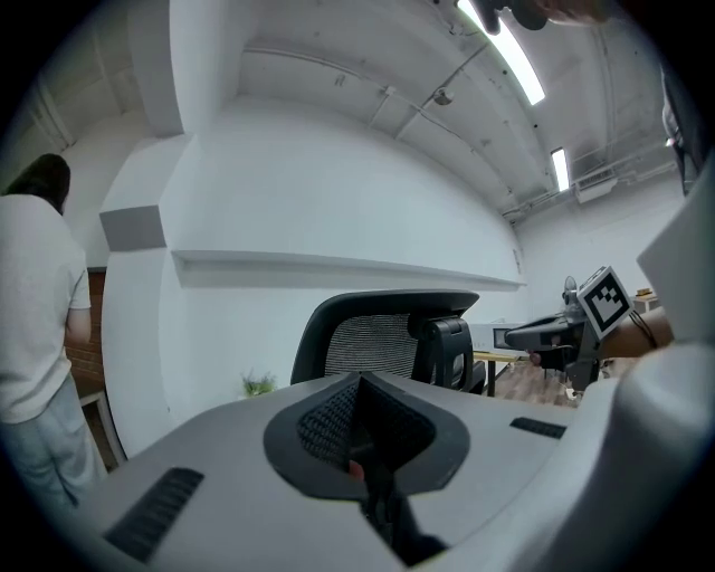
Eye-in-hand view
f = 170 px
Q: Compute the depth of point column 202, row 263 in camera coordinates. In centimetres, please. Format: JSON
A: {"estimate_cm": 72.5}
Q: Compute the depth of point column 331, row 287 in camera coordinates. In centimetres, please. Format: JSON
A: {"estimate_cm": 106.6}
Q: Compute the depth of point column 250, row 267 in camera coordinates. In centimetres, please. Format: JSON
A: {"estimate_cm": 85.5}
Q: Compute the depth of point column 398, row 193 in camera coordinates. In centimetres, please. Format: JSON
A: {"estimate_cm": 135.4}
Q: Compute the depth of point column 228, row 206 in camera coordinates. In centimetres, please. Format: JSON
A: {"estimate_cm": 73.3}
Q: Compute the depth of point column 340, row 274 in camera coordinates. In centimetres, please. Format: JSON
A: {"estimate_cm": 111.0}
